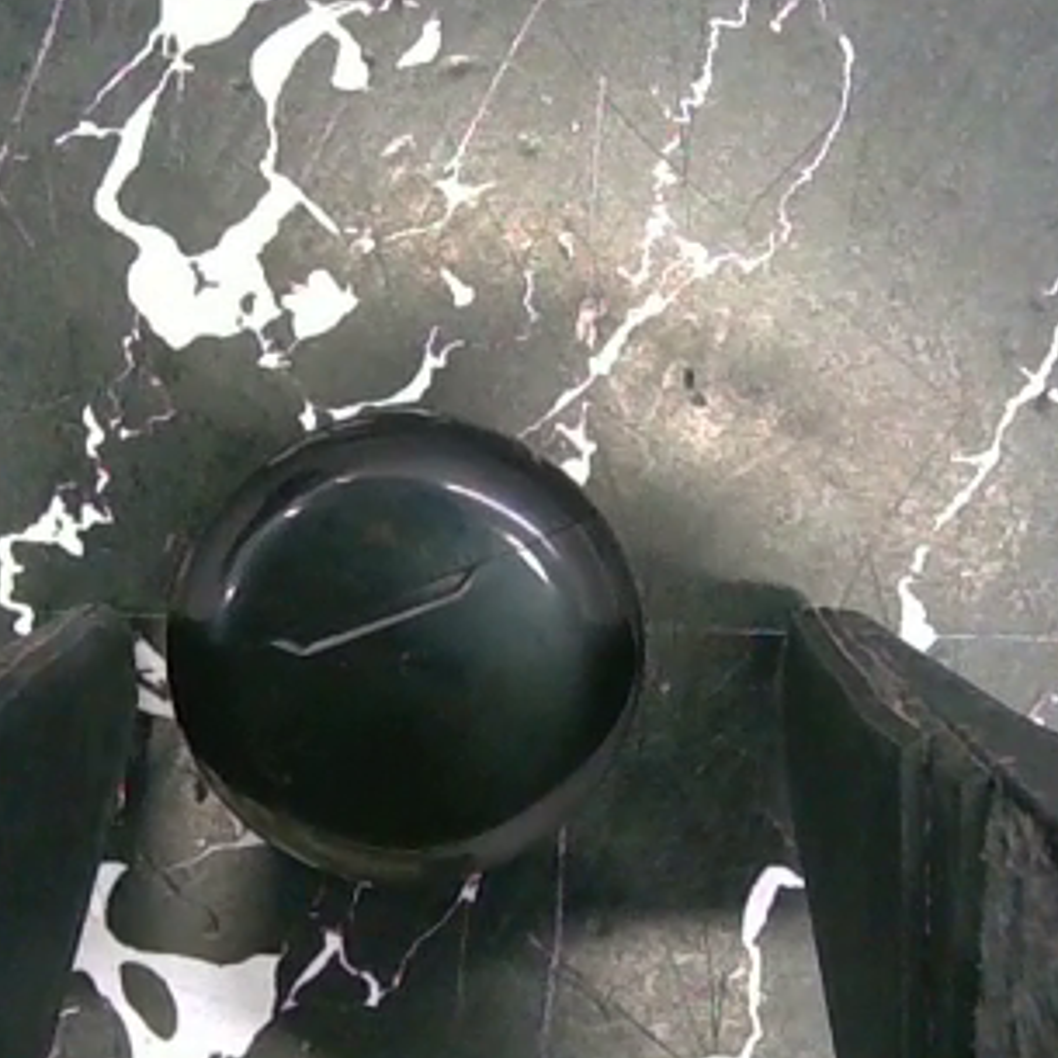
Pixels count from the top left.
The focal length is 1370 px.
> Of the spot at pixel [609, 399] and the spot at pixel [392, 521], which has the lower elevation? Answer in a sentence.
It's the spot at pixel [609, 399].
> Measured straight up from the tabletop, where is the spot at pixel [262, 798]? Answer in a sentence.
Its height is 1.9 centimeters.
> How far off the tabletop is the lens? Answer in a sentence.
The camera is at 15.4 centimeters.
